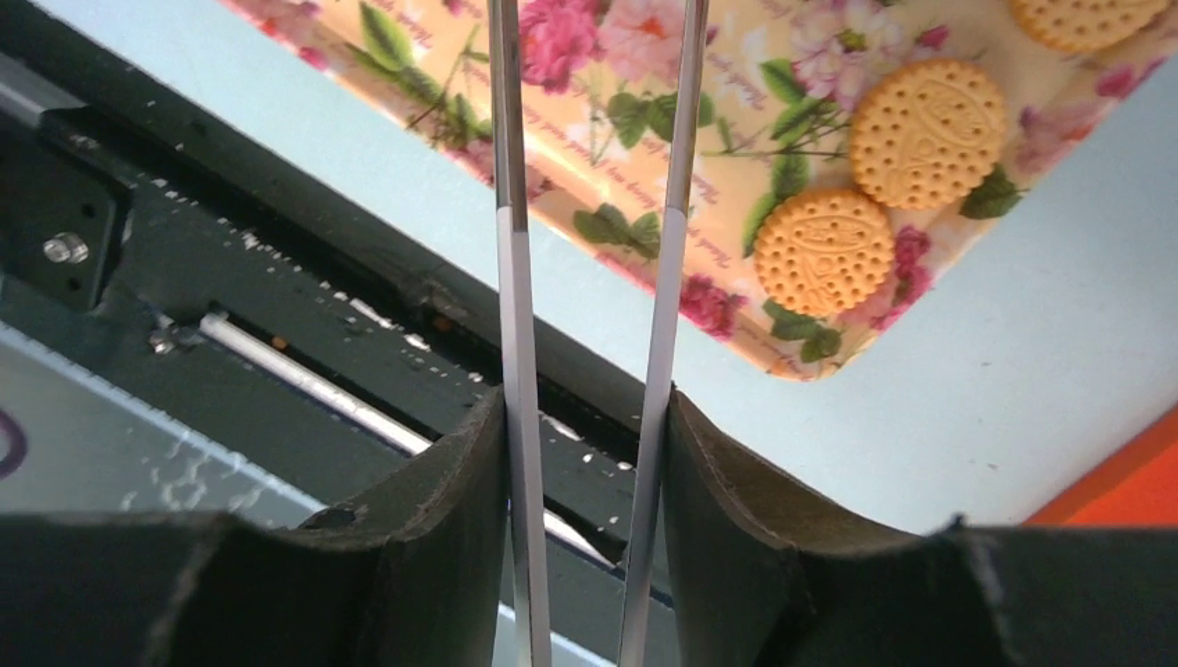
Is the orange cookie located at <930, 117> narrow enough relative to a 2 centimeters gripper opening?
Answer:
Nope.
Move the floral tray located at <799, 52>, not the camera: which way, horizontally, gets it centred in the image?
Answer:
Left.
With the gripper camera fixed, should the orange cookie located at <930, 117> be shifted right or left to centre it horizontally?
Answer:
Left.
